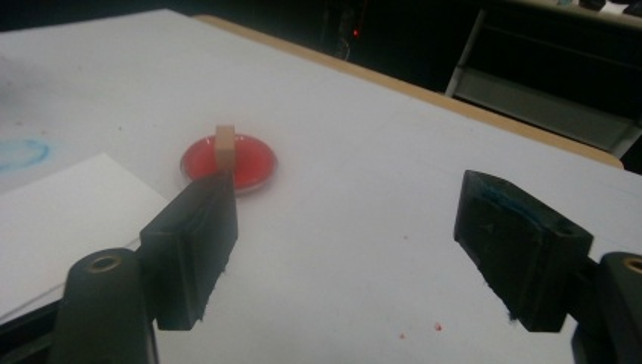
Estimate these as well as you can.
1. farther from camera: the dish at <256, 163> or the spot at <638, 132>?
The spot at <638, 132>.
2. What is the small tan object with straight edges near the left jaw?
It is a small block that looks like wood.
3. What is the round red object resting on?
The white tabletop
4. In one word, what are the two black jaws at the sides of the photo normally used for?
Gripping
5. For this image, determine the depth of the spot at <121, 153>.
287 mm.
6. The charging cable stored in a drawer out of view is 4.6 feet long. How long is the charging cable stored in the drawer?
The charging cable is 4.6 feet long.
